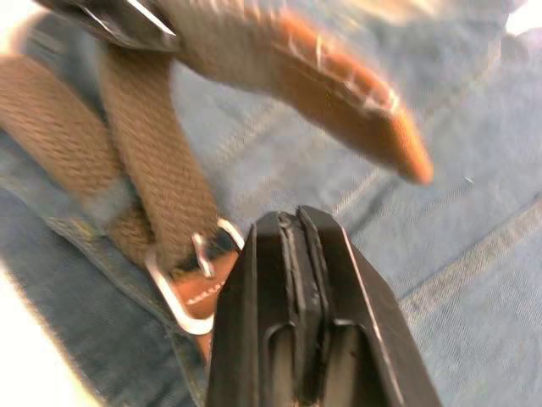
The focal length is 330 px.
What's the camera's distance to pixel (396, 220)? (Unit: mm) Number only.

194

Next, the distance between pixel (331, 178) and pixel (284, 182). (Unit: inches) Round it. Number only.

1

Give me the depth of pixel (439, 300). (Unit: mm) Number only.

180

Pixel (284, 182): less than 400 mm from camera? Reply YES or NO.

YES.

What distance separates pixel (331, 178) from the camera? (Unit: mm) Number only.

197

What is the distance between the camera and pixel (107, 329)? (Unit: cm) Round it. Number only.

15

